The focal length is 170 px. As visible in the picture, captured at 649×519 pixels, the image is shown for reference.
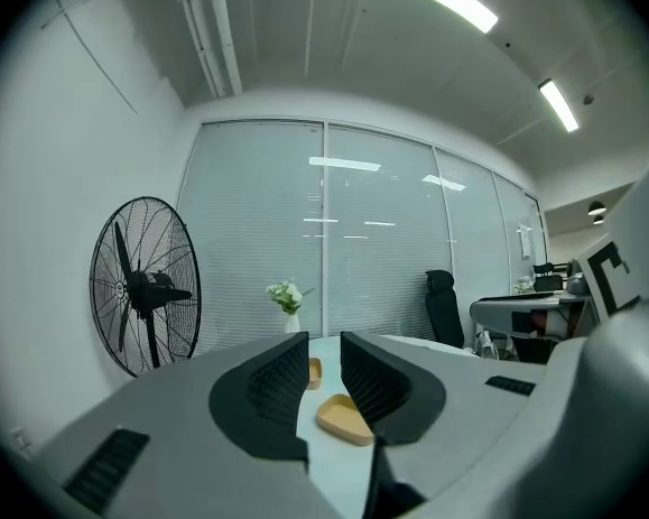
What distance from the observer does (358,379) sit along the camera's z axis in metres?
0.087

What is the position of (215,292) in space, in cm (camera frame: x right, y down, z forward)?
(-70.7, 21.8, 99.7)

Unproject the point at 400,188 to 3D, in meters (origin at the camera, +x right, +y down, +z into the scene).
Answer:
(0.618, -0.572, 1.225)

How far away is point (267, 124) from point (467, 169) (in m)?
2.111

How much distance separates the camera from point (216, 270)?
100.8cm

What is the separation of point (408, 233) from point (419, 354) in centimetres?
130.6

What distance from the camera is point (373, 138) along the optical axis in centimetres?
123.3

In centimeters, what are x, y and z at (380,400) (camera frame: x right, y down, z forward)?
(2.6, 6.9, 6.7)

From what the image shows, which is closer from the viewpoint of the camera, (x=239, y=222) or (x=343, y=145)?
(x=239, y=222)

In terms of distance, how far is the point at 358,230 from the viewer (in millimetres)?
1152

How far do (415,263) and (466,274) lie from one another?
0.611m

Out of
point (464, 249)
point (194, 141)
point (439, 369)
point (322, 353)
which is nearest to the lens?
point (439, 369)

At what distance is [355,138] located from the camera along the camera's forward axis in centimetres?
120.7

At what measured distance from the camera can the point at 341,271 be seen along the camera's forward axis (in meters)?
1.116

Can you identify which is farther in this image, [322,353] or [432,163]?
[432,163]

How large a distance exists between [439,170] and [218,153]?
77.63 inches

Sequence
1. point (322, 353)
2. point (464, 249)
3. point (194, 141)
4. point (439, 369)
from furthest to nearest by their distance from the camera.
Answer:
point (464, 249) → point (194, 141) → point (322, 353) → point (439, 369)

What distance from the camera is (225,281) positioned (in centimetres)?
101.1

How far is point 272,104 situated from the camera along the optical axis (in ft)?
3.634

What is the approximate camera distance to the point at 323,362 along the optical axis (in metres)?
0.699

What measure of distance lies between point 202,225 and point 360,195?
114.3 centimetres

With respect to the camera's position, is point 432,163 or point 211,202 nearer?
point 211,202

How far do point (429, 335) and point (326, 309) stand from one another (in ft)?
2.911
